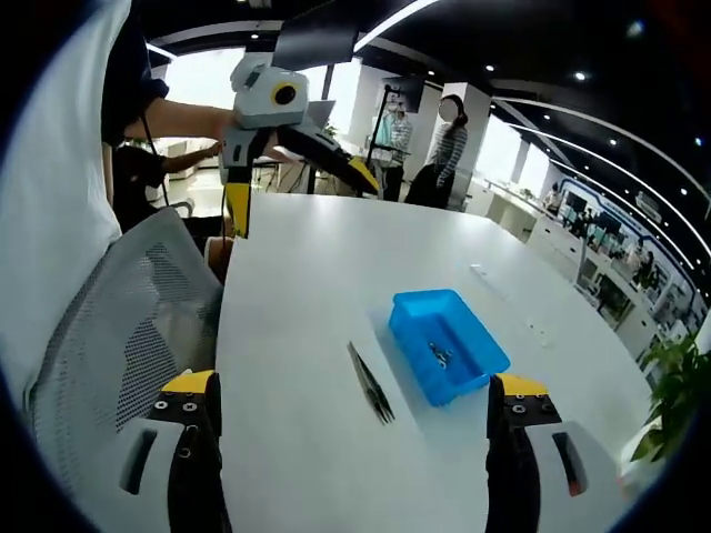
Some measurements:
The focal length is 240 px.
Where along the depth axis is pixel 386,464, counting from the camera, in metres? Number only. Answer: 0.179
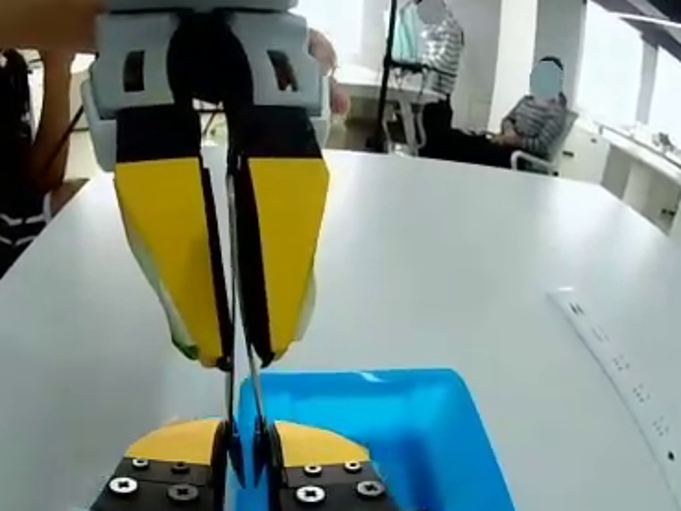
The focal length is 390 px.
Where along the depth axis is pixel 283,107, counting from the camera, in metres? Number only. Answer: 0.107
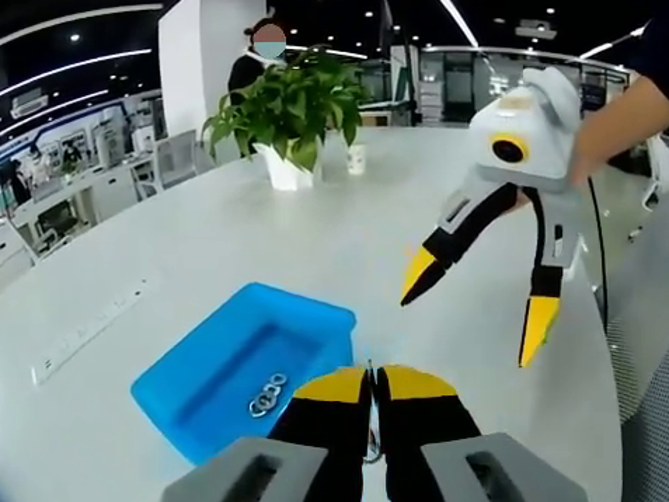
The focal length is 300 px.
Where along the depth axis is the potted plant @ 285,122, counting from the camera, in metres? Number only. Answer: 0.577
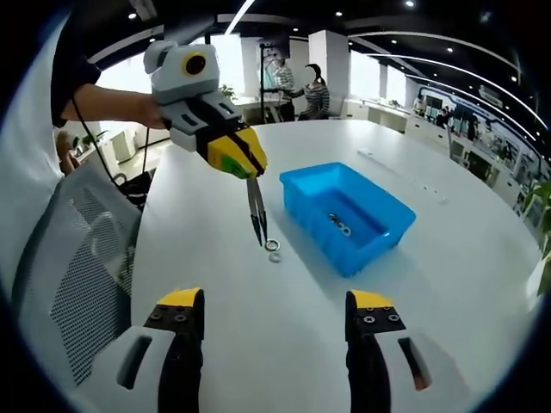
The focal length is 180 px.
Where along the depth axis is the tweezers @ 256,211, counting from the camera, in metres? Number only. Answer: 0.185
